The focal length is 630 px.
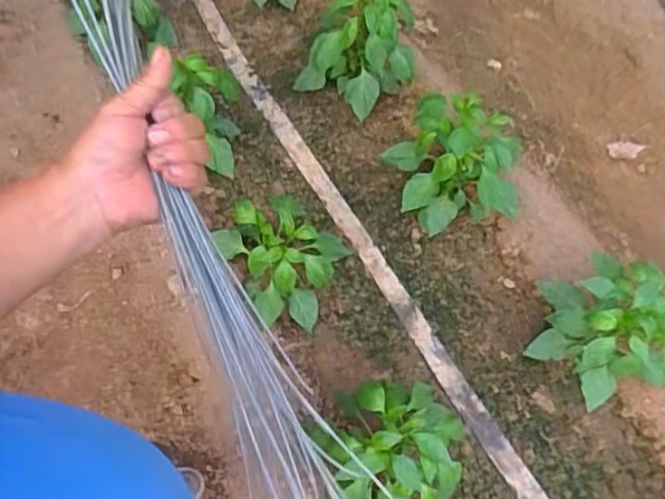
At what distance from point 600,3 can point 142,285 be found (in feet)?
5.217

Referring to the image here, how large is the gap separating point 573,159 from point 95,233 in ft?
5.148

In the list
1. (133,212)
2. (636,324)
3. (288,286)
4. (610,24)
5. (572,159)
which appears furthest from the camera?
(610,24)

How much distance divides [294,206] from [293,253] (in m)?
0.224

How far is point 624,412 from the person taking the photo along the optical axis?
143.5 cm

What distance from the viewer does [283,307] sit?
147.0 centimetres

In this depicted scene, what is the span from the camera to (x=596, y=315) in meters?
1.269

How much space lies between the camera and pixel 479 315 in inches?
61.37

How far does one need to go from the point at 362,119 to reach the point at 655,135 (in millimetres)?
814

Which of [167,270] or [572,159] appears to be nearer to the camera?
[167,270]

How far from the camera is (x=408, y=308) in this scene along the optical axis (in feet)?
5.103

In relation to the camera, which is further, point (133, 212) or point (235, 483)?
point (235, 483)

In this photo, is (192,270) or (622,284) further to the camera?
(622,284)

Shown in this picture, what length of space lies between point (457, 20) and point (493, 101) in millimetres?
309

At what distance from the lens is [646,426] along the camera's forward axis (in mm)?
1420

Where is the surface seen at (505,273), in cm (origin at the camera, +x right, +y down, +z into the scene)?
(42.3, 6.1, 157.5)

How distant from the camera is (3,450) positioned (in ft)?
1.035

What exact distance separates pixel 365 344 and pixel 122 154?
43.60 inches

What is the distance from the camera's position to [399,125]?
1.764 metres

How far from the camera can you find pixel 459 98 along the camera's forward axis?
1455 millimetres

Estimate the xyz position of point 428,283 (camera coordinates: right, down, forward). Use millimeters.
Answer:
(239, 85, 1594)

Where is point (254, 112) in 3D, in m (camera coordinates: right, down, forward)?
(-0.220, -0.380, 1.735)

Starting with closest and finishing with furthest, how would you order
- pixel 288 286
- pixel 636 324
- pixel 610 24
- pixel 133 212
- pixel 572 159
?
pixel 133 212 < pixel 636 324 < pixel 288 286 < pixel 572 159 < pixel 610 24
